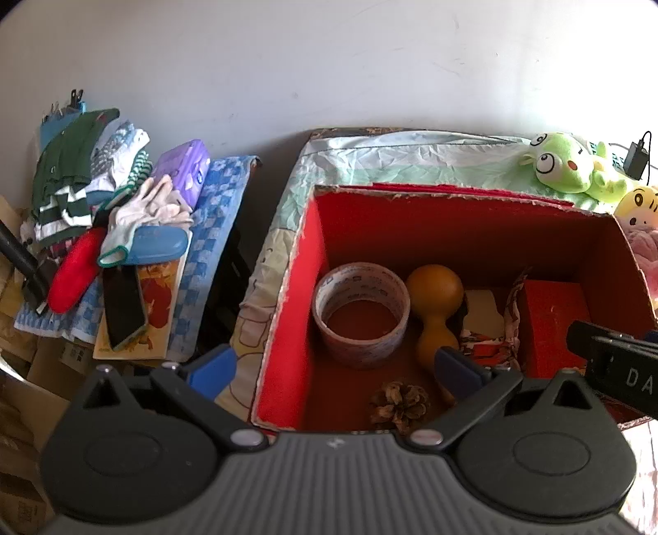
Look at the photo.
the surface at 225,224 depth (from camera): 17.5 in.
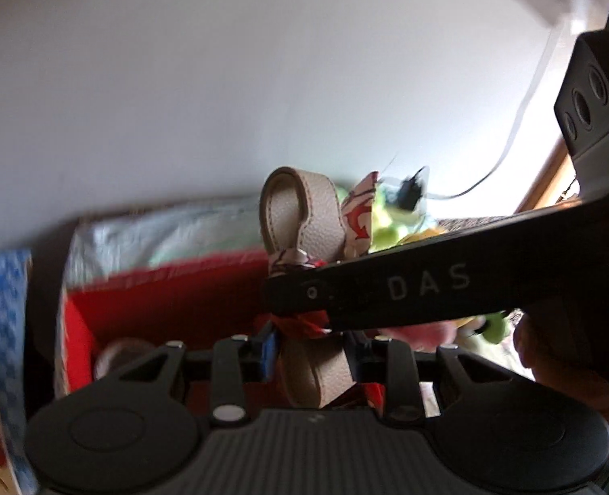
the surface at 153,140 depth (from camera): 17.3 in.
